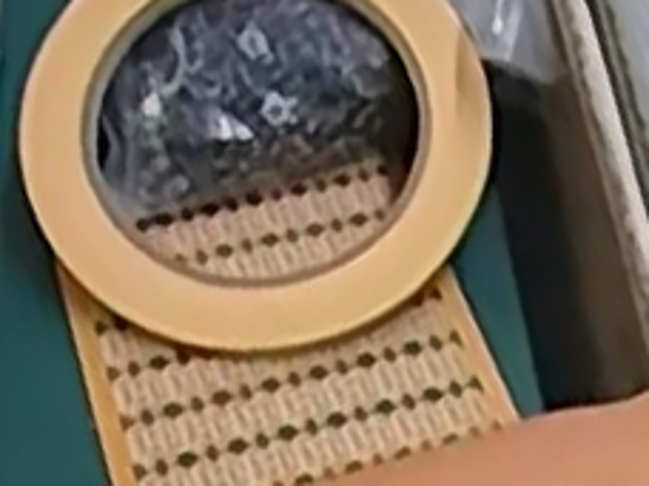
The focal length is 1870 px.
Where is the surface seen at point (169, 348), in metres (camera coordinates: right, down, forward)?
(-0.034, 0.023, 0.426)

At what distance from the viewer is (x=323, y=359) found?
0.423 metres

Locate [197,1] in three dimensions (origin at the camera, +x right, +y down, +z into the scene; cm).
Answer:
(-3.0, -5.8, 45.4)

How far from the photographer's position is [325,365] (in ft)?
1.390

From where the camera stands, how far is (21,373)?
1.416 ft

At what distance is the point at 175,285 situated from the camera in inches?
17.25

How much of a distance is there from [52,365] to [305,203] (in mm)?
72

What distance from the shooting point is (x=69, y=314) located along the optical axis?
43.4 cm

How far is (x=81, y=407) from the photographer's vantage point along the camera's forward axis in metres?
0.425

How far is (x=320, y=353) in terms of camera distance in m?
0.423

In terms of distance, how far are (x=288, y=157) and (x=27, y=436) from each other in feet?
0.299

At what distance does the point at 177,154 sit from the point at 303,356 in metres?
0.061

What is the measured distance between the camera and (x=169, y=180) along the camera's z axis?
0.449m

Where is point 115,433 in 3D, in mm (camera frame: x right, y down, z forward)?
(-45, 41, 415)

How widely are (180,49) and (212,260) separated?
51mm

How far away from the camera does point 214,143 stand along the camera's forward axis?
451mm

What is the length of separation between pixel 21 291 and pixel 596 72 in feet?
0.478

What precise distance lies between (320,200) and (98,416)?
8.0 centimetres
